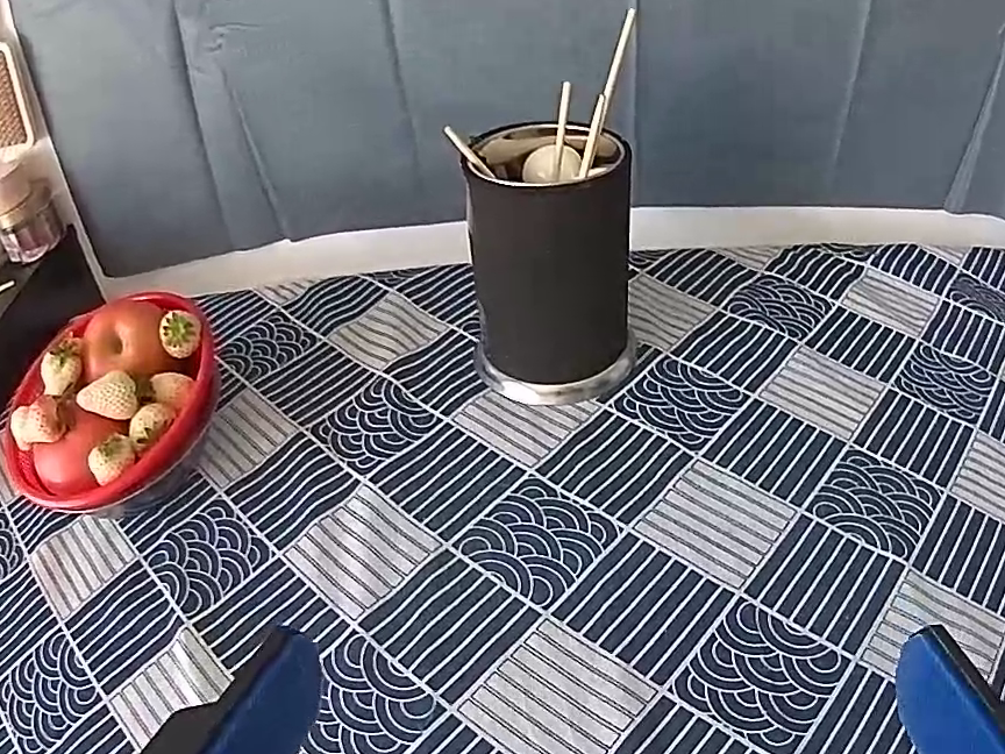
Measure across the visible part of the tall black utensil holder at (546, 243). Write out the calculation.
True span ≈ 19.5 cm
Opposite edges: (546, 122), (551, 403)
Apparent span = √((551 − 546)² + (403 − 122)²) = 281 px
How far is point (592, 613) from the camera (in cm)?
37.7
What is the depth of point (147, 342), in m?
0.40
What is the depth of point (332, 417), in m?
0.48
